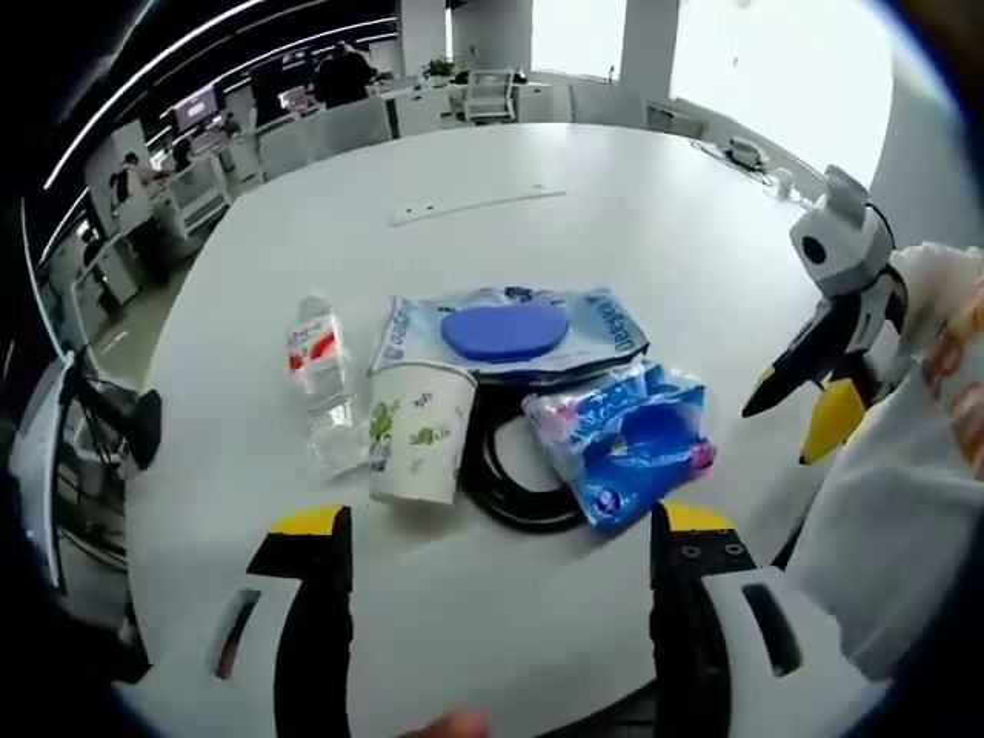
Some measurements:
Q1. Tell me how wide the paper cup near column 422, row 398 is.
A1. Close to 5.7 cm.

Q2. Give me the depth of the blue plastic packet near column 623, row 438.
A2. The depth is 20.9 cm.

